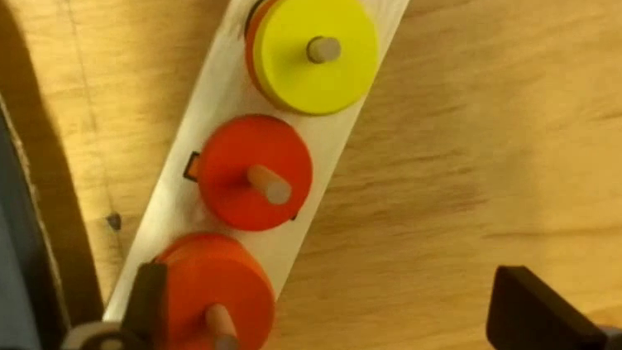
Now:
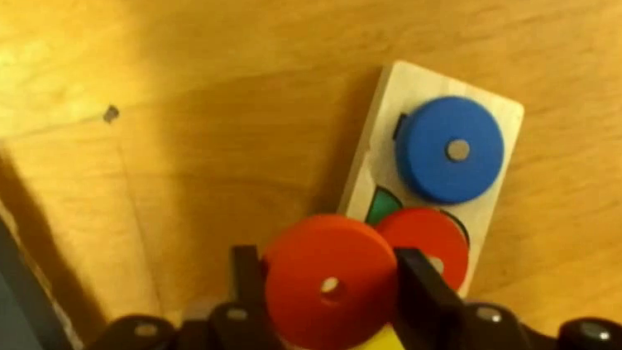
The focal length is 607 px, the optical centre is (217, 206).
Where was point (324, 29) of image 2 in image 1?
out of view
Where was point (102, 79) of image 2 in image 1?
out of view
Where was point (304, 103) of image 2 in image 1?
out of view
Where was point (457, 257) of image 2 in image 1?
out of view
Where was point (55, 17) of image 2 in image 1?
out of view
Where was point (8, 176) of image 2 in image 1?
out of view
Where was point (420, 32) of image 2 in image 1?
out of view
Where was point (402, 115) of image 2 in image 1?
out of view
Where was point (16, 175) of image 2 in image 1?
out of view
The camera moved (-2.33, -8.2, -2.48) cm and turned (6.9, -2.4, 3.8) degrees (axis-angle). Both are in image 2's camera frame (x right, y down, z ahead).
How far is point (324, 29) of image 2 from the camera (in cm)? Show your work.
In image 1: out of view, so can't triangulate
Depth ≈ 22.5 cm
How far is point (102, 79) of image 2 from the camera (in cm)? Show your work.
In image 1: out of view, so can't triangulate
Depth ≈ 21.7 cm
